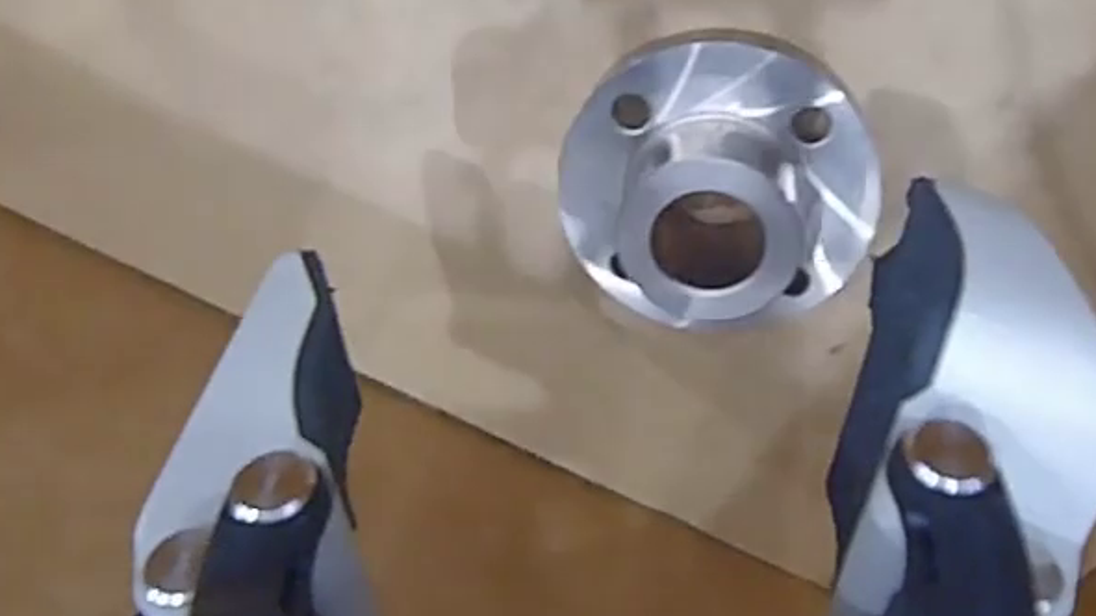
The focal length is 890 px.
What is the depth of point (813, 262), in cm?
15.7
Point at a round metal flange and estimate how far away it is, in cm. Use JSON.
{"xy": [720, 169], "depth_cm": 13.7}
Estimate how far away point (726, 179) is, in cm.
13.7
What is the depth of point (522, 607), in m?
0.173
